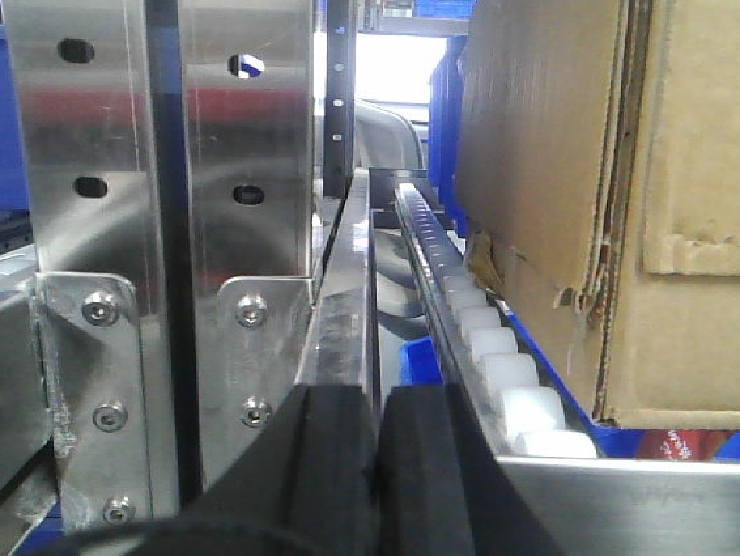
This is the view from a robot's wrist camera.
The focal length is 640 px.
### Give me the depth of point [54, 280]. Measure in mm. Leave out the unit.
253

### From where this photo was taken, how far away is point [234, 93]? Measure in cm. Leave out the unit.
23.0

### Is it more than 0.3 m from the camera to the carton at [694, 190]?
No.

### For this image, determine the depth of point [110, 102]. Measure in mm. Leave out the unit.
227

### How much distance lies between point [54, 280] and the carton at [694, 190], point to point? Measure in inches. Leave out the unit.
9.1

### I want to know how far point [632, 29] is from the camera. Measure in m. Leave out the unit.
0.195

